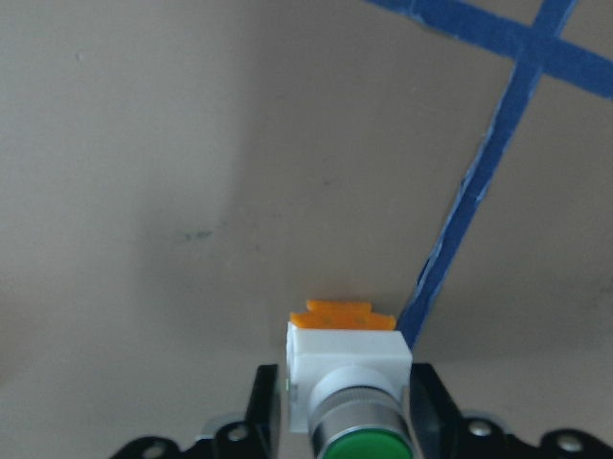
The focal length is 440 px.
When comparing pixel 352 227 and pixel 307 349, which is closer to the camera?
pixel 307 349

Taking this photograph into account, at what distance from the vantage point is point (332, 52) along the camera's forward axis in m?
0.135

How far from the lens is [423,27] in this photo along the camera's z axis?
134mm

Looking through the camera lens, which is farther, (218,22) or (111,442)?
(111,442)

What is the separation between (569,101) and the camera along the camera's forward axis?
0.146m

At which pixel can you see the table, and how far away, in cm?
(192, 192), 14.7 cm

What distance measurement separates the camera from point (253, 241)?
15.5 cm

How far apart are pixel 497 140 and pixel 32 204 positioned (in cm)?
15.5

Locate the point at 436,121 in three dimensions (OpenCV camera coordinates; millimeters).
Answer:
(41, -34, 145)

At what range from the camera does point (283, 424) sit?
0.185m

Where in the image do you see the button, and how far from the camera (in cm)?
(348,368), 13.2 cm

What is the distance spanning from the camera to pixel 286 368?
171 mm

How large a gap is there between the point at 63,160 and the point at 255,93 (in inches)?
2.54

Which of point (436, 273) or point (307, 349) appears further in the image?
point (436, 273)

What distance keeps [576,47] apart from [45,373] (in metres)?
0.218

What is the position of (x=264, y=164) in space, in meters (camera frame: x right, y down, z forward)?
(-0.015, -0.020, 0.146)

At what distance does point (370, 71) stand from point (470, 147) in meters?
0.043

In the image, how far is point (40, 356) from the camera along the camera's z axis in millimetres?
165

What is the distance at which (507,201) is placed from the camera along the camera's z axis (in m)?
0.157
